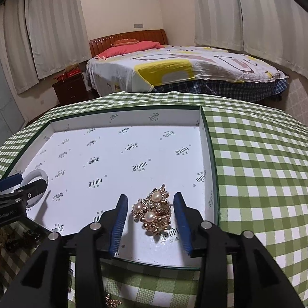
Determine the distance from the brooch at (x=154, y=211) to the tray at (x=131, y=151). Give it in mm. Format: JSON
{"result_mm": 105}
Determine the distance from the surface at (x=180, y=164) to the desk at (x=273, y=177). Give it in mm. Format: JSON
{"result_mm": 131}
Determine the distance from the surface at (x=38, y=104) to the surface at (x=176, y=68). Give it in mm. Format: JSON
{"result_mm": 2493}
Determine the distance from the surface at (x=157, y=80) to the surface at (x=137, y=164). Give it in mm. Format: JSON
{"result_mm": 366}
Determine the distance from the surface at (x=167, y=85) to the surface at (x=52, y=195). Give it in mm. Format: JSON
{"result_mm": 461}
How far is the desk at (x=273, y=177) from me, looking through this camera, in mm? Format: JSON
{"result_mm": 141}
